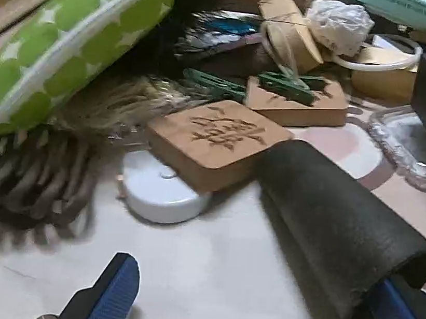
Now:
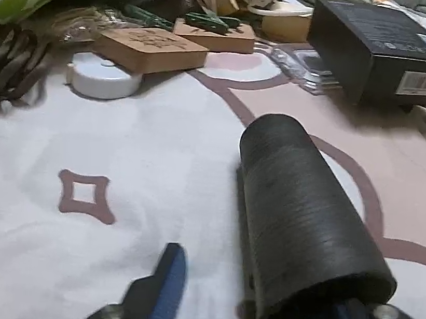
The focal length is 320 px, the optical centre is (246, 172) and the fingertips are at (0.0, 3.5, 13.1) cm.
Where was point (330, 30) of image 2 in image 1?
out of view
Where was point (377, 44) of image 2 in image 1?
out of view
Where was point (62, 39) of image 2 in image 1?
[107, 139]
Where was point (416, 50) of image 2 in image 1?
out of view
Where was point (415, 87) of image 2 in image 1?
out of view
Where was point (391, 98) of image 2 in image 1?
out of view
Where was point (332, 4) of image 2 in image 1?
out of view
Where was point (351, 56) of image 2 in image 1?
out of view
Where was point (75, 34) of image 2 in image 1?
[121, 134]
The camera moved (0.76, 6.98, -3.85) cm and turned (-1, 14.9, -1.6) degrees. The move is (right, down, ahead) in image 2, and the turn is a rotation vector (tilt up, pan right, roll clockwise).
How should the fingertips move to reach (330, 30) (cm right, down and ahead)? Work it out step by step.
Match in image 1: out of view, so can't triangulate
Depth ≈ 22.3 cm
Right of the camera ≈ 6.5 cm
Down from the camera ≈ -10.9 cm
Offset = (right, down, depth) − fingertips = (6.5, -10.9, 22.3) − (0.0, 3.5, 13.1) = (6.5, -14.4, 9.2) cm
Is that point where the fingertips would close? no
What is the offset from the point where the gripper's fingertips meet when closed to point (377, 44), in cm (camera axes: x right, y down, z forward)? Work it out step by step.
Match in image 1: out of view, so can't triangulate
Depth ≈ 18.6 cm
Right of the camera ≈ 8.7 cm
Down from the camera ≈ -8.4 cm
Offset = (right, down, depth) − fingertips = (8.7, -8.4, 18.6) − (0.0, 3.5, 13.1) = (8.7, -11.9, 5.5) cm
Is that point where the fingertips would close? no
